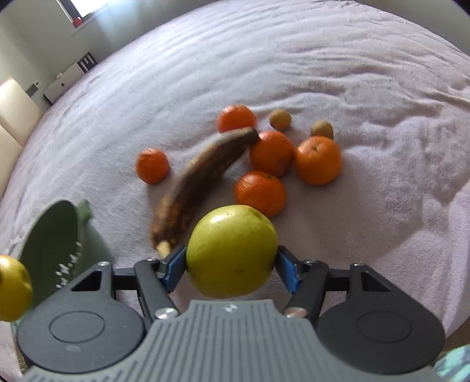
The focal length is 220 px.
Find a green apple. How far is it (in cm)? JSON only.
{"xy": [232, 250], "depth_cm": 11.0}
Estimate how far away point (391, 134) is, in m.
0.201
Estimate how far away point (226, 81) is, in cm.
34.9
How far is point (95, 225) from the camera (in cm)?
28.7
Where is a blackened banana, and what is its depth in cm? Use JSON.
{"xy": [203, 182], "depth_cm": 22.4}
